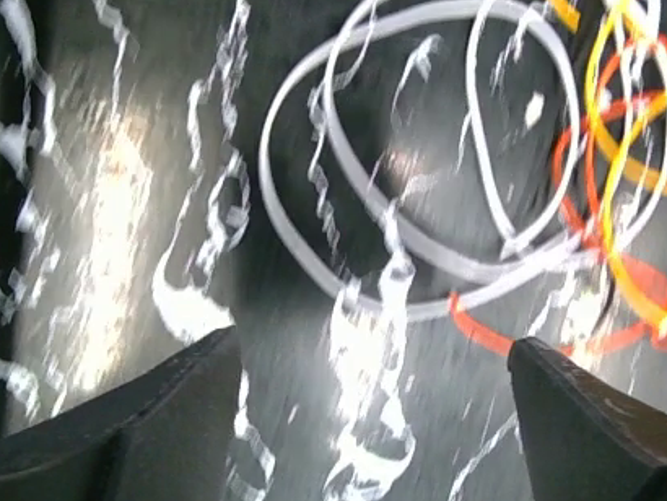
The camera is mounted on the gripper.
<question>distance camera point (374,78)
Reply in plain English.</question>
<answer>Relative to the camera, point (374,78) sits at a depth of 18.6 cm.</answer>
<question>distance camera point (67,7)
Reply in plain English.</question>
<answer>Relative to the camera, point (67,7) sits at a depth of 17.6 cm.</answer>
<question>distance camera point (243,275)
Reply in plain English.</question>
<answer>Relative to the camera, point (243,275) sits at a depth of 19.6 cm.</answer>
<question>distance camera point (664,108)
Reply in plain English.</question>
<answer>Relative to the camera, point (664,108) sits at a depth of 19.4 cm.</answer>
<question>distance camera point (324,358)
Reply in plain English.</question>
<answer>Relative to the camera, point (324,358) sits at a depth of 20.5 cm.</answer>
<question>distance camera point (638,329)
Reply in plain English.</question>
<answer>Relative to the camera, point (638,329) sits at a depth of 21.1 cm.</answer>
